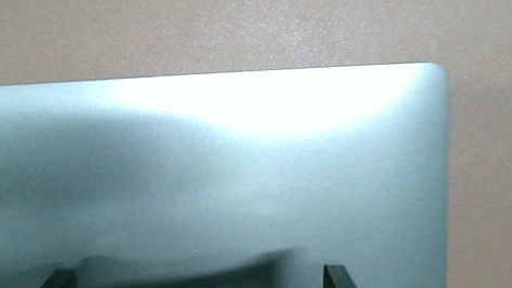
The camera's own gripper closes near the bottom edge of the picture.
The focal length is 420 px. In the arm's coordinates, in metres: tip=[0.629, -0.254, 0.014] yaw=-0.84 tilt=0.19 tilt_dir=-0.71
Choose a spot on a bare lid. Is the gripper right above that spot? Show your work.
Bare lid: at (205, 168)
Where the gripper would land: (198, 263)
Error right in the image ≈ 0.005 m
Error up in the image ≈ 0.040 m
Image right, in the arm's axes = (cos(yaw), sin(yaw)) = (cos(-0.84), sin(-0.84)) = (0.667, -0.745)
Image up, in the arm's axes = (-sin(yaw), cos(yaw)) = (0.745, 0.667)
Move = error right × image right + error up × image up = 0.005 × (0.667, -0.745) + 0.040 × (0.745, 0.667) = (0.033, 0.023) m
New position = tip + move = (0.629, -0.254) + (0.033, 0.023) = (0.662, -0.231) m
Distance to move = √(0.033² + 0.023²) = 0.040 m
Lined up (within 0.02 m)? 0.040 ≥ 0.02, so no
